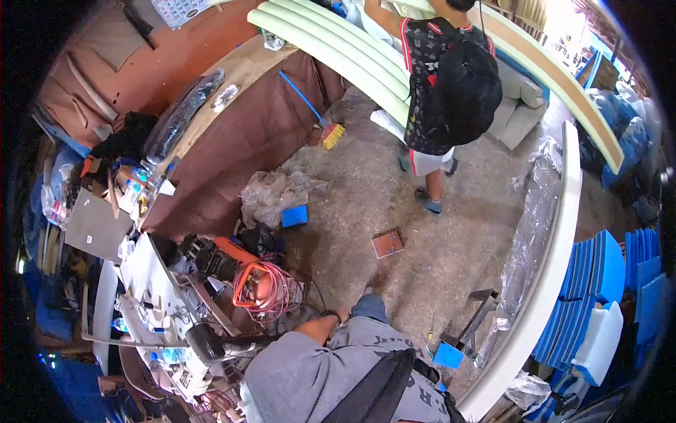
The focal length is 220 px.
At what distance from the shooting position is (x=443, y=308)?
1.30m

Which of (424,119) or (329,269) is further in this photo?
(329,269)

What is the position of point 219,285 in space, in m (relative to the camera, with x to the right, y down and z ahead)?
(-1.043, 0.517, 1.535)

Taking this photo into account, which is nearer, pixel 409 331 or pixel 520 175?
pixel 409 331

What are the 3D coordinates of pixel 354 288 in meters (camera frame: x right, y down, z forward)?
(0.065, 0.445, 1.436)

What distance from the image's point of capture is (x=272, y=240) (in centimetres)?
165.3

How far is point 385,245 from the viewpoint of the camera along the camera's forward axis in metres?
1.50

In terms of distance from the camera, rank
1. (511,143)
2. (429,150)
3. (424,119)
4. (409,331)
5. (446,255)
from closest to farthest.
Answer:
(424,119)
(429,150)
(409,331)
(446,255)
(511,143)

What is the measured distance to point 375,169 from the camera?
1.73 meters

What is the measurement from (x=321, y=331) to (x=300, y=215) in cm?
120.5

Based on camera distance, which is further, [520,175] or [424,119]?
[520,175]

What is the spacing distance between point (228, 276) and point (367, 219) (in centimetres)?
106.6

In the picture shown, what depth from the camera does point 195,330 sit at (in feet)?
1.83

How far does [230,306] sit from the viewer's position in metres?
1.48

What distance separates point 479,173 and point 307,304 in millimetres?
1709

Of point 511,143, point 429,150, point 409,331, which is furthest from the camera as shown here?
point 511,143

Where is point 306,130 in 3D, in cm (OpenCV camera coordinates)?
(-35.7, -86.7, 188.3)

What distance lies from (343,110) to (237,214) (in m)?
1.50

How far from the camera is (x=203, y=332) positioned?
580mm

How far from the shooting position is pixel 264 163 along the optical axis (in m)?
1.74

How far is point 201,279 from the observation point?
4.908ft

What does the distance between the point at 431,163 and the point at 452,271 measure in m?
0.76

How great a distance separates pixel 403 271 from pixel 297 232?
842 mm
